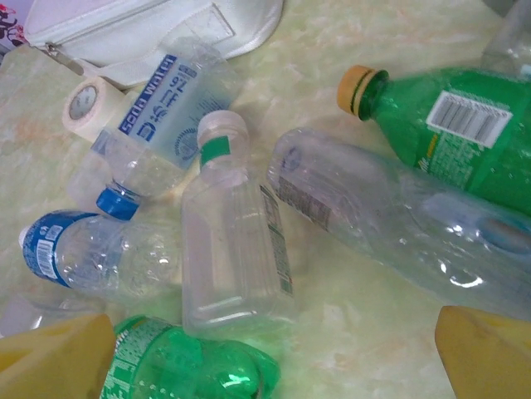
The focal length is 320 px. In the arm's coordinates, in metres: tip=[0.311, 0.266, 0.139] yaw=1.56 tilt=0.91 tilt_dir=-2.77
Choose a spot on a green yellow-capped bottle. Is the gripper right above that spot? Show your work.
Green yellow-capped bottle: at (448, 125)
Spot straight below the gripper: (362, 327)
Gap right in the picture ≈ 0.064 m
Gap up in the picture ≈ 0.088 m
Picture right, in the arm's axes = (cos(yaw), sin(yaw)) = (cos(1.56), sin(1.56)) = (0.011, 1.000)
Picture up, in the arm's axes = (-sin(yaw), cos(yaw)) = (-1.000, 0.011)
Move = gap right × picture right + gap up × picture up = 0.064 × (0.011, 1.000) + 0.088 × (-1.000, 0.011) = (-0.087, 0.065) m
Goal = tip + move = (0.311, 0.266) + (-0.087, 0.065) = (0.224, 0.331) m
Distance to move = √((-0.087)² + 0.065²) = 0.109 m
Lined up (within 0.02 m)? 0.109 ≥ 0.02, so no
